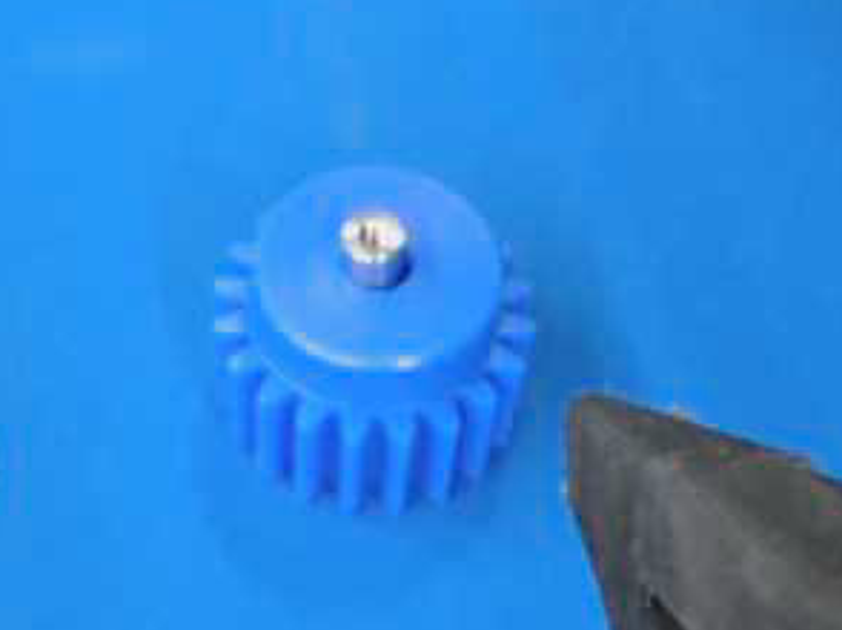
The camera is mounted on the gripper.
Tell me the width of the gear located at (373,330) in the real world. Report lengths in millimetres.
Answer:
62 mm.
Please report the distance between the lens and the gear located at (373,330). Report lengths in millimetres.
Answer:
348 mm.
